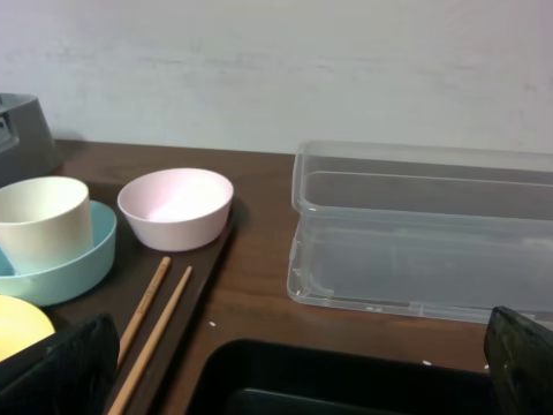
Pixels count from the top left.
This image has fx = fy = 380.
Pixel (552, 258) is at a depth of 12.7 in.
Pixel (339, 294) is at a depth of 13.3 in.
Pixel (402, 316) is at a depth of 12.5 in.
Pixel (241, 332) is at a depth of 12.0 in.
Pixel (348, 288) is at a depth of 13.5 in.
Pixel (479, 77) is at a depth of 20.4 in.
